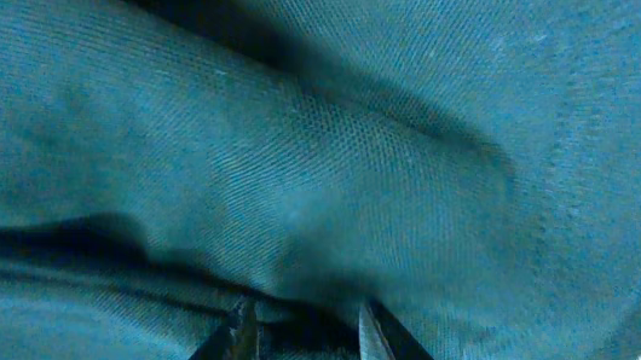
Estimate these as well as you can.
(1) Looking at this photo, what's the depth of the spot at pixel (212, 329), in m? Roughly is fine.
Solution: 0.10 m
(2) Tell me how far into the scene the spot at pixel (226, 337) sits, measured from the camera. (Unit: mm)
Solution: 72 mm
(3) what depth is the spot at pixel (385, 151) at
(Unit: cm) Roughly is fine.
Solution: 8 cm
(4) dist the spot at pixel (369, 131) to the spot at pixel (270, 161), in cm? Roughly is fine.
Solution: 2 cm
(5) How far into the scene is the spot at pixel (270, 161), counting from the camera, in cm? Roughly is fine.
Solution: 8 cm
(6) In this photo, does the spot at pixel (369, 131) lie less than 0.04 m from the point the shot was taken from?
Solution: no
